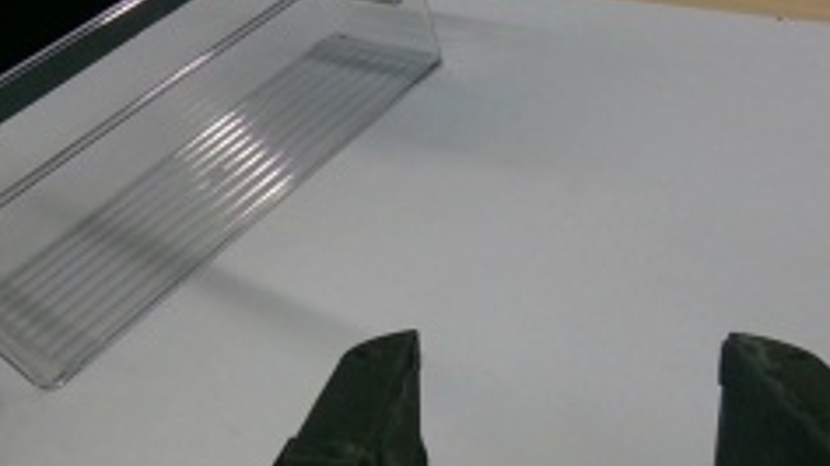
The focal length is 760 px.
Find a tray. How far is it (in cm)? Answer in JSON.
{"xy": [57, 197], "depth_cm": 39.4}
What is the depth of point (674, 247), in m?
0.276
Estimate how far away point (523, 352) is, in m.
0.259
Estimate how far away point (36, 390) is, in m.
0.303
